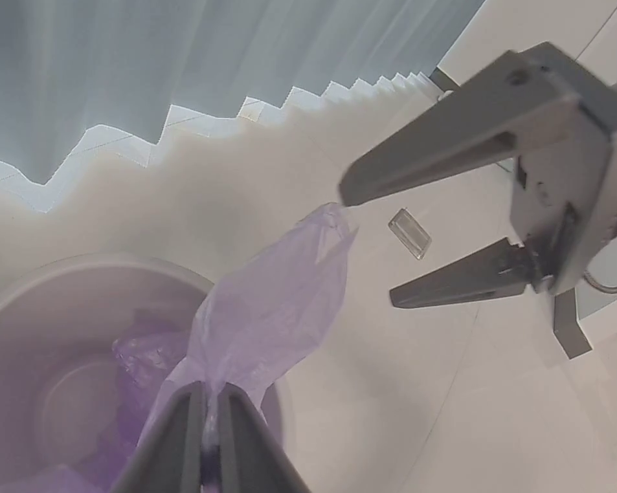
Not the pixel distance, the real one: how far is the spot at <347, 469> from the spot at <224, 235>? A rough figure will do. 42 cm.
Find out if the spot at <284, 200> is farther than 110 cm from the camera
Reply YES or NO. NO.
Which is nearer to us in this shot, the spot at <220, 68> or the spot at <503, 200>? The spot at <220, 68>.
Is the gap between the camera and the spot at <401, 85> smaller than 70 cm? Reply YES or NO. NO.
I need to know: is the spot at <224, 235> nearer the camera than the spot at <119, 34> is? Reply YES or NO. NO.
